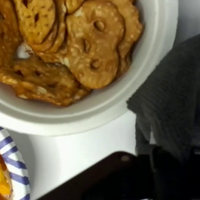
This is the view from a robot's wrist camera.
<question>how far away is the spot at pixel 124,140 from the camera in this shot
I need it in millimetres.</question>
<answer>219 millimetres.</answer>
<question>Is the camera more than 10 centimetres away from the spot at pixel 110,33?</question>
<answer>Yes.</answer>
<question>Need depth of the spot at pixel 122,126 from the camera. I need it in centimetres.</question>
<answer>21.8 centimetres.</answer>
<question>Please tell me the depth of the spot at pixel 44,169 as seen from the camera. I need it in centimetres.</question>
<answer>22.4 centimetres.</answer>
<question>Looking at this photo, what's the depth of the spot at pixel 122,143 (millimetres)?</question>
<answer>219 millimetres.</answer>
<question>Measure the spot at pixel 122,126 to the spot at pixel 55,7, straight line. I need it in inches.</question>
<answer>4.1 inches.</answer>
